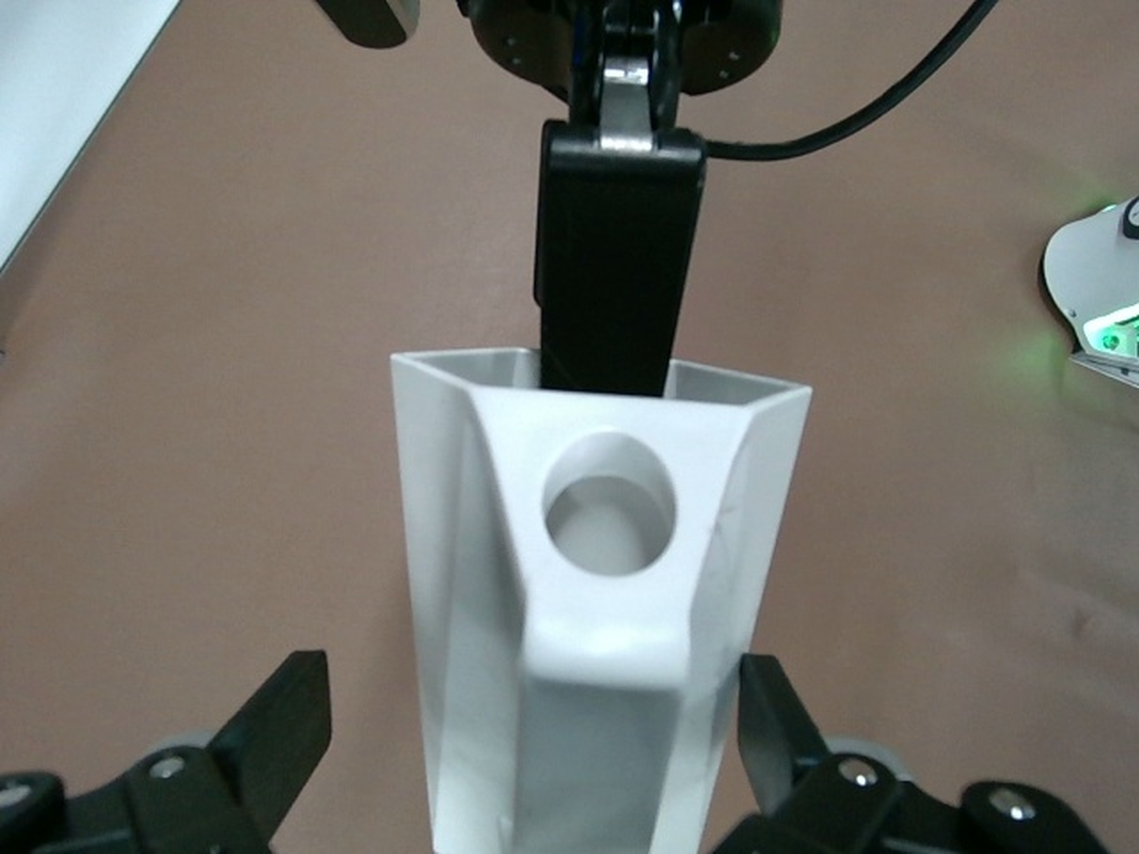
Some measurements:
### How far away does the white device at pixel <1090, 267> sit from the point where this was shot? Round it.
It's 28 inches away.

